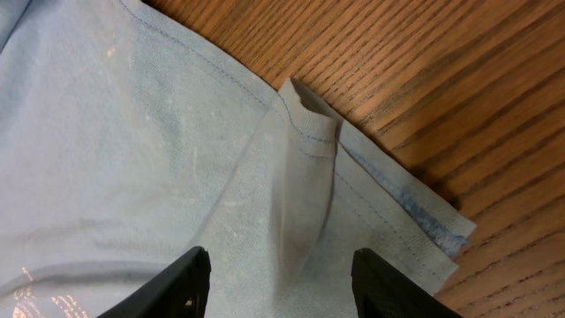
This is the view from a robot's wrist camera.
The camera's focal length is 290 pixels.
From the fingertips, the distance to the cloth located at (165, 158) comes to 11.1 cm.
